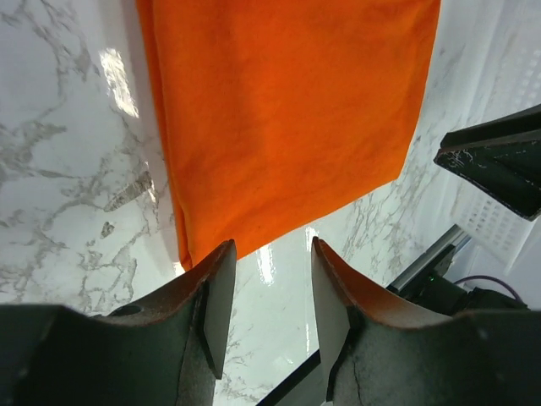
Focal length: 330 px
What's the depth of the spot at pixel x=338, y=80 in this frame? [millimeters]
201

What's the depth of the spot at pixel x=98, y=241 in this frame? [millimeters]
158

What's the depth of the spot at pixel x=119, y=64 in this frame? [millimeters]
132

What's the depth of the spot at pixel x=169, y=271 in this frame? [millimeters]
195

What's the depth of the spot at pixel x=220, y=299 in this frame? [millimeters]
103

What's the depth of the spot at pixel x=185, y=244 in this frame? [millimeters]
186

